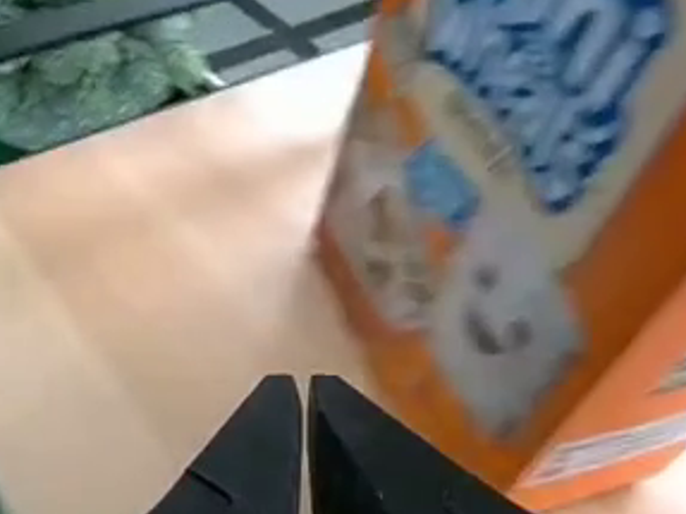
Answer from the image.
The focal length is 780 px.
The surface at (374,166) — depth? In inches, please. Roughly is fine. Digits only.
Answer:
6
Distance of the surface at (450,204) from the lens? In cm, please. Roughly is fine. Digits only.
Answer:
13
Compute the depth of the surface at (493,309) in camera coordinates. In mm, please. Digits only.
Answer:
122
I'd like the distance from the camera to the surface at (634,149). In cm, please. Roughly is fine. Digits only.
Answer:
10
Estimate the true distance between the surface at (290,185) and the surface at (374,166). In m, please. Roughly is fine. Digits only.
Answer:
0.04
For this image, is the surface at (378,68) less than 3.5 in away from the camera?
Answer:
no
